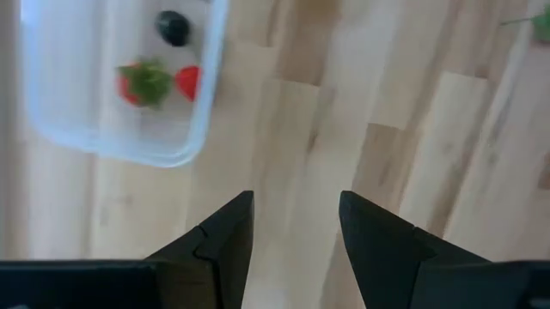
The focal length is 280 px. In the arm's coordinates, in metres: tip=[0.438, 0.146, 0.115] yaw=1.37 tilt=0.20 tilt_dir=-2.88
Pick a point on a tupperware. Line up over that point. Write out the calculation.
Tupperware: pixel (113, 142)
Where the gripper would land: (303, 155)
Offset right in the picture ≈ -0.162 m
Offset up in the picture ≈ 0.011 m
Picture right, in the arm's axes = (cos(yaw), sin(yaw)) = (cos(1.37), sin(1.37)) = (0.199, 0.980)
Picture up, in the arm's axes = (-sin(yaw), cos(yaw)) = (-0.980, 0.199)
Move = offset right * picture right + offset up * picture up = -0.162 * (0.199, 0.980) + 0.011 * (-0.980, 0.199) = (-0.043, -0.157) m
New position = tip + move = (0.438, 0.146) + (-0.043, -0.157) = (0.395, -0.011) m
Length of the move = sqrt((-0.043)^2 + (-0.157)^2) = 0.163 m
Lined up to begin with (within 0.02 m)? 0.163 >= 0.02, so no
